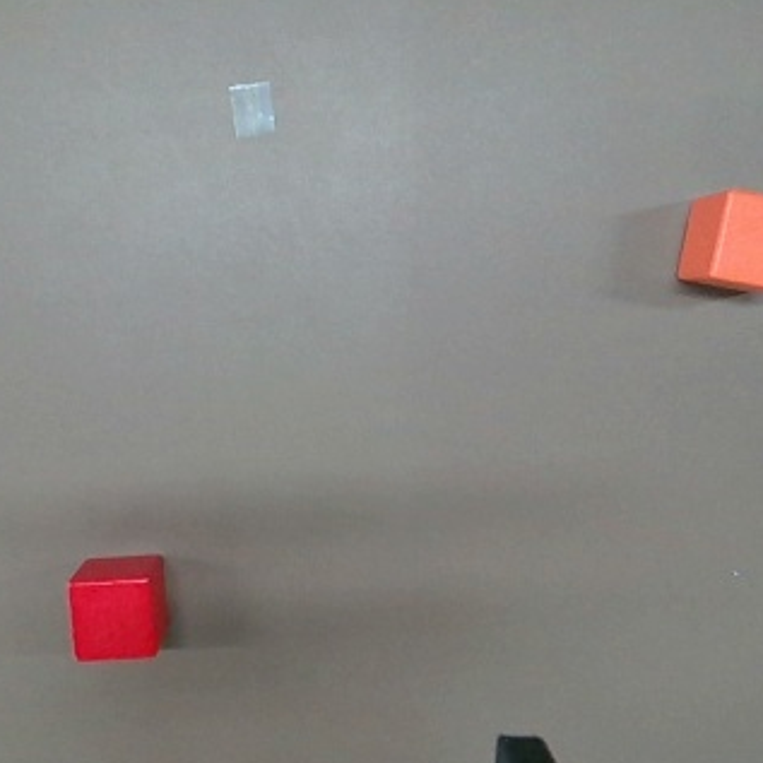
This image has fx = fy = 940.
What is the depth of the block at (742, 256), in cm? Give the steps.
True span ≈ 5.4 cm
Edges: (736, 291), (755, 194)
Span in pixels = √((755 - 736)² + (291 - 194)²) = 99 px
Distance from the camera = focal length × true span / span in pixels = 940 × 5.4 / 99 = 51.3 cm
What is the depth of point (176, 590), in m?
0.584
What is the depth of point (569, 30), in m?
0.541
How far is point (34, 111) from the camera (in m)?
0.548
